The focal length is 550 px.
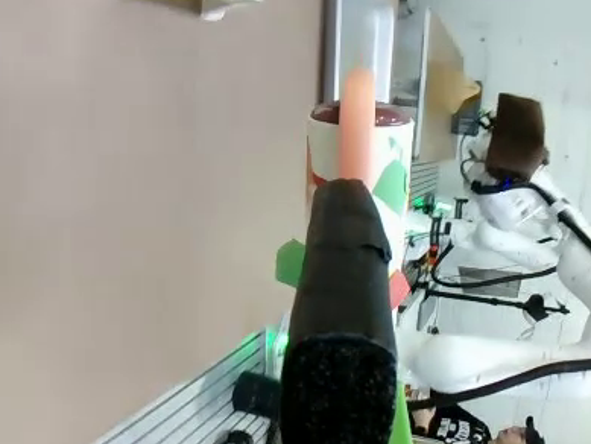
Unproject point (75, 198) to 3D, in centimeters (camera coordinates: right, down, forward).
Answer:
(-15.6, -1.9, 36.9)

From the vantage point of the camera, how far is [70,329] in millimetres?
377

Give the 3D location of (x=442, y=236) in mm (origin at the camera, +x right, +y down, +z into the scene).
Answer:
(604, 53, 2197)

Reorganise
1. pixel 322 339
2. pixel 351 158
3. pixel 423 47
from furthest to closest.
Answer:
pixel 423 47 > pixel 351 158 > pixel 322 339

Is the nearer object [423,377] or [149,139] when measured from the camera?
[149,139]

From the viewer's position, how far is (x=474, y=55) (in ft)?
12.42

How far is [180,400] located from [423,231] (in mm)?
1607

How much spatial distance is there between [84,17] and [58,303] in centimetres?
20.1

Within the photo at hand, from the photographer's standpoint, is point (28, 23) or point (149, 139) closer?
point (28, 23)

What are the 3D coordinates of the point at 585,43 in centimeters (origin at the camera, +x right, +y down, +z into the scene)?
(206.1, -134.1, 345.9)

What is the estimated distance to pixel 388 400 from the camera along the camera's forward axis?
91mm

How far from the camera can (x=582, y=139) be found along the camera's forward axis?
3.56m

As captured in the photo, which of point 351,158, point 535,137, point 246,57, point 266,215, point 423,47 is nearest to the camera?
point 351,158

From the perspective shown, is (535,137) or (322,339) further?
(535,137)

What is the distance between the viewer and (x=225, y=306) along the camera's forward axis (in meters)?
0.60

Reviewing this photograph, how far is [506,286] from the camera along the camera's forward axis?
2731 mm

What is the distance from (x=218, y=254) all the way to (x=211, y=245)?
0.02m

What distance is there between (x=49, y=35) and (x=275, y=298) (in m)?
0.48

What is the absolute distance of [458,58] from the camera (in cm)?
288.5

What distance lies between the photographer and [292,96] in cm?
69.3

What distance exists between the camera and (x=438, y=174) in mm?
2945

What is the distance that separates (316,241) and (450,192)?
3268mm

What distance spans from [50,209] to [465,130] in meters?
2.83
